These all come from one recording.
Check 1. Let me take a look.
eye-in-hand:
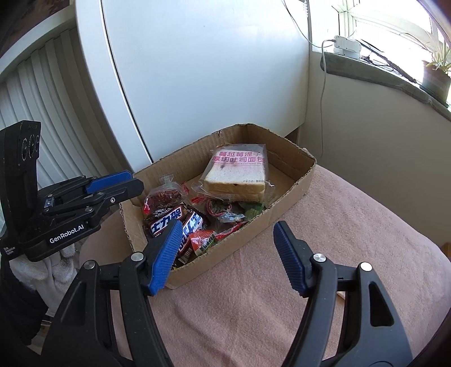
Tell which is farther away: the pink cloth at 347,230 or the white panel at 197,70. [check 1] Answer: the white panel
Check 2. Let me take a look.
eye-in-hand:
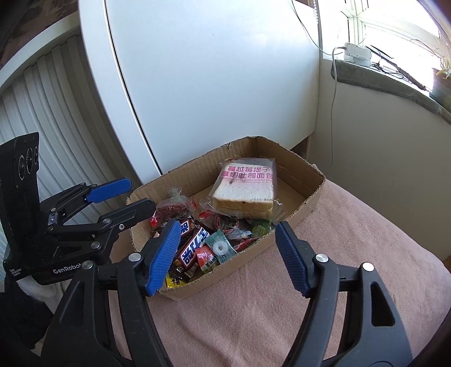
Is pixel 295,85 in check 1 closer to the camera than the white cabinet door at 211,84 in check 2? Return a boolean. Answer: false
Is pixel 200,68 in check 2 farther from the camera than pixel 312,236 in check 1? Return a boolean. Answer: true
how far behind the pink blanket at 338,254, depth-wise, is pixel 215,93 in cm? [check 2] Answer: around 11.5 cm
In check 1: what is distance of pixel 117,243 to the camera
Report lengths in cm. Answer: around 23.3 cm
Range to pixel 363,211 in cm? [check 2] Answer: around 22.4 cm
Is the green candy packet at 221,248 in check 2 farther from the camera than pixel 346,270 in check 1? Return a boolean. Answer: true
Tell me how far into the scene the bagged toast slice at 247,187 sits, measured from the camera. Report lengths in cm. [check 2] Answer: around 22.6 cm
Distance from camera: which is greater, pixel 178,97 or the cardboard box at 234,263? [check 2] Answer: pixel 178,97
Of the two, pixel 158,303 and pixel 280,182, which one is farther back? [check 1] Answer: pixel 280,182
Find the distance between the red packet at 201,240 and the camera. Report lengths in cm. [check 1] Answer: around 19.1 cm
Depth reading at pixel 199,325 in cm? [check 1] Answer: around 14.0 cm
